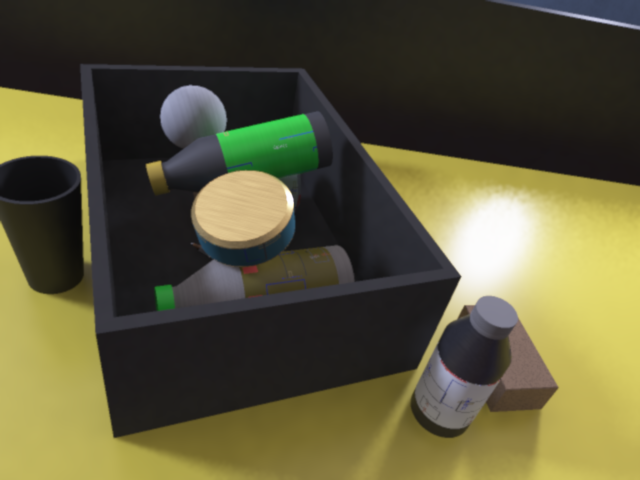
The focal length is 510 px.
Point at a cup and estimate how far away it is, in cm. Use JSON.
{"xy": [44, 222], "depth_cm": 40.6}
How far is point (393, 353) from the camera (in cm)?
43.6
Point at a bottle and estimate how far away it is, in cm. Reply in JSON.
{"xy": [464, 368], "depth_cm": 36.8}
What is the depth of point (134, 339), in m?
0.314
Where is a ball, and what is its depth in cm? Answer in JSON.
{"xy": [192, 115], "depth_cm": 50.5}
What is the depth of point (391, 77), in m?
0.841
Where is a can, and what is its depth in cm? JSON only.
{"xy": [244, 218], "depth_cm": 41.7}
